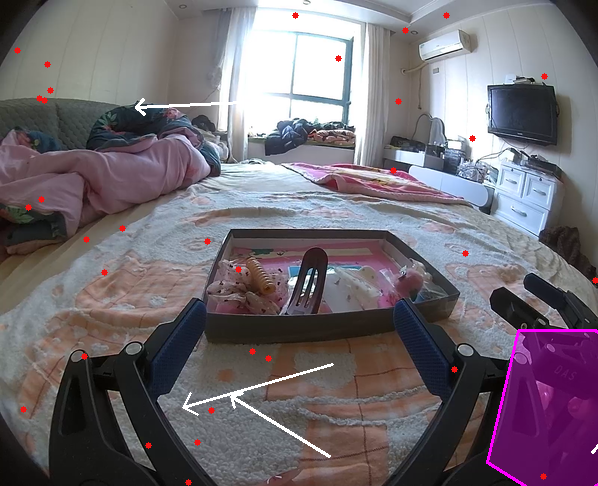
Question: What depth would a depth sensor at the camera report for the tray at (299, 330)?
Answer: roughly 20.5 centimeters

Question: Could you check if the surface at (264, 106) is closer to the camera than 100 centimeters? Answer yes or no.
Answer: no

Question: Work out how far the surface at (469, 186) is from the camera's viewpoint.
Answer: roughly 150.1 centimeters

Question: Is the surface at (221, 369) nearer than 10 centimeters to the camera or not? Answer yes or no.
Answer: no

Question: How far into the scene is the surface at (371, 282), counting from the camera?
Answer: roughly 27.4 centimeters

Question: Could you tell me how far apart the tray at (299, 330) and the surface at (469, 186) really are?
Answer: roughly 199.9 centimeters

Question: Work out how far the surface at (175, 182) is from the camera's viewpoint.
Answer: roughly 75.2 centimeters

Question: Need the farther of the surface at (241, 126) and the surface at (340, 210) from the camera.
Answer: the surface at (241, 126)

